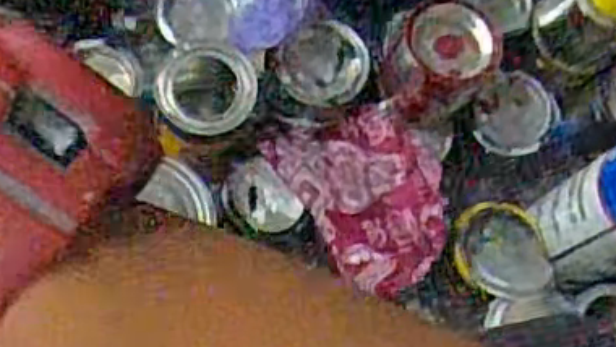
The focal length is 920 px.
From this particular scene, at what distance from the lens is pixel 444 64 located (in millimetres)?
711

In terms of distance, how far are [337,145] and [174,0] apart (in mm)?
176

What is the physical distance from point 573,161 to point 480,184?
78 mm

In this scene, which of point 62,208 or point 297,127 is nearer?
point 62,208

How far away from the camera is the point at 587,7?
729 mm

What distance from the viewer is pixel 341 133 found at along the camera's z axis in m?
0.724

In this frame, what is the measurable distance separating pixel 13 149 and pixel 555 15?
670 mm

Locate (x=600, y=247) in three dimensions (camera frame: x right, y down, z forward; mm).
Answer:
(215, 55, 699)

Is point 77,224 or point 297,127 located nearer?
point 77,224

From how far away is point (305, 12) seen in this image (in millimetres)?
699

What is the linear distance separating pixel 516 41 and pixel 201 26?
27.1 cm

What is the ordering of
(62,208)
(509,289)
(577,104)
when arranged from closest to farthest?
(62,208) < (509,289) < (577,104)

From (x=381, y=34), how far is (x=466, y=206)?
163mm

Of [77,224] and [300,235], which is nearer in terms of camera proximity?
[77,224]

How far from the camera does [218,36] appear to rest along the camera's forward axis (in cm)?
74.0

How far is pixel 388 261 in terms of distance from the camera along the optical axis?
2.245 feet

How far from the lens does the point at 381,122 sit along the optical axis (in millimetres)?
730

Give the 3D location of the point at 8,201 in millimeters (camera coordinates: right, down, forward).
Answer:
(-51, 5, 153)

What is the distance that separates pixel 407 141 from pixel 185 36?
0.196 m

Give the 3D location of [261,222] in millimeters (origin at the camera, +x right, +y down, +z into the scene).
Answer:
(-35, 38, 700)

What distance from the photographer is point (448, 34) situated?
70.9cm

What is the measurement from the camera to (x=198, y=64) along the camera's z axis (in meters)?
0.668

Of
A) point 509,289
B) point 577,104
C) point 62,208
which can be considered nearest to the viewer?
point 62,208
